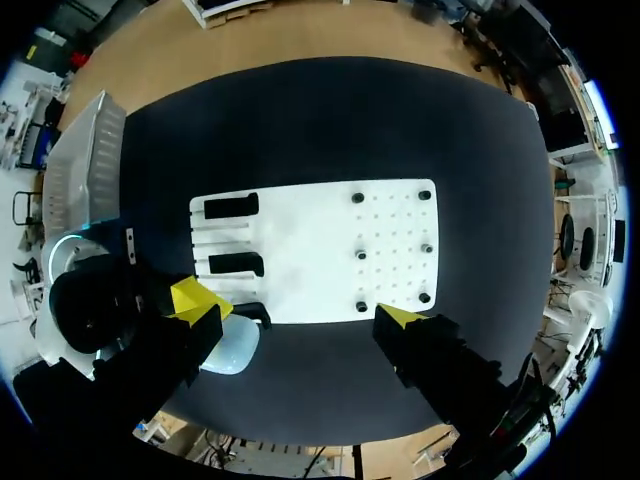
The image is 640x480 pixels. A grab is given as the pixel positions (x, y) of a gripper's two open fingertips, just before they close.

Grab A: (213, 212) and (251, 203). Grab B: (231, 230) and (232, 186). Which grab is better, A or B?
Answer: B

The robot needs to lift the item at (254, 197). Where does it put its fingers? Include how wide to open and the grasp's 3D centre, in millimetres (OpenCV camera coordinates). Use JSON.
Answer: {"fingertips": [[236, 188], [238, 226]], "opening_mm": 42, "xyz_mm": [-76, -29, 222]}

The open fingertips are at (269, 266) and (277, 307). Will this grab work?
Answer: No

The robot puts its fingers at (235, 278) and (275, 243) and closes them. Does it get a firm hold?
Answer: No

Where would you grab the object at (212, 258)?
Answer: [[239, 242], [243, 279]]

